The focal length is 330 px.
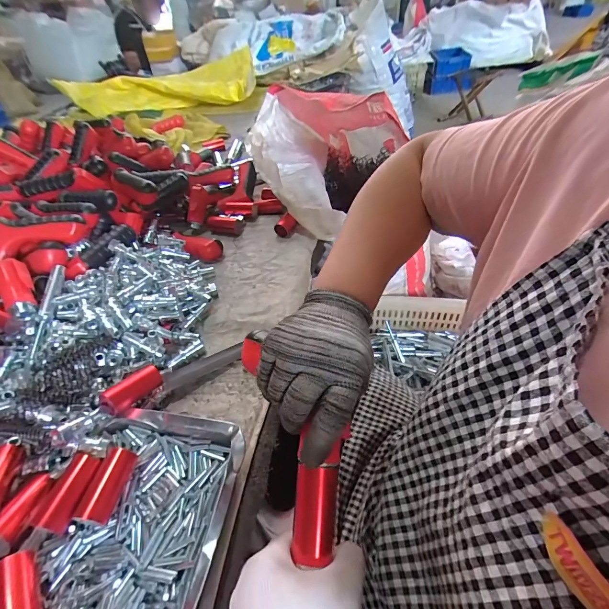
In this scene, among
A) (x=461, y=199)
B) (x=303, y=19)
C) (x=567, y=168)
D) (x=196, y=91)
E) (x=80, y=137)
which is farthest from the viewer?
(x=303, y=19)

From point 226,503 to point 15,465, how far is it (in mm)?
234

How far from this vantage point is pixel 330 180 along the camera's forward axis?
100.1cm

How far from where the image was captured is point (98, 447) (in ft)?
1.105

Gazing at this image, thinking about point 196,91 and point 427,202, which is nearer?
point 427,202

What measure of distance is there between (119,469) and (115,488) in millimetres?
15

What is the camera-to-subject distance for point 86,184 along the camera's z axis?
2.066 feet

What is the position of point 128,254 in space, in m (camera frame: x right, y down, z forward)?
(-0.279, -0.079, 0.527)

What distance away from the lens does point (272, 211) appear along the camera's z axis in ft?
2.288

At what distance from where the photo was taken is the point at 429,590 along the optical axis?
0.750 ft

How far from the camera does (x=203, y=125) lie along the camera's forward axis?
45.66 inches

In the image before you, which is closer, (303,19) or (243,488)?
(243,488)

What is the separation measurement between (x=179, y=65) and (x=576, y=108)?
89.12 inches

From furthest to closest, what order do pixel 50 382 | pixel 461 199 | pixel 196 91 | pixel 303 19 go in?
pixel 303 19 > pixel 196 91 > pixel 50 382 > pixel 461 199

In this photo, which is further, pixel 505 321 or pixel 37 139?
pixel 37 139

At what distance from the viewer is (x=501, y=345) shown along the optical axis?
0.214 meters

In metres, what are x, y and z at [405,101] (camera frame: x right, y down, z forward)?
(0.628, -1.263, 2.072)

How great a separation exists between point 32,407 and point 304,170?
66.2cm

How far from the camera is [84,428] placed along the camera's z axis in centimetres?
33.5

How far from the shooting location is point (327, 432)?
0.736ft

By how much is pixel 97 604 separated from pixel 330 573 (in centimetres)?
20.4

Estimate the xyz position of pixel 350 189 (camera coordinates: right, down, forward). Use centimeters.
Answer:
(13.9, -34.5, 100.0)

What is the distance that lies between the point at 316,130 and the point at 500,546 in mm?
945
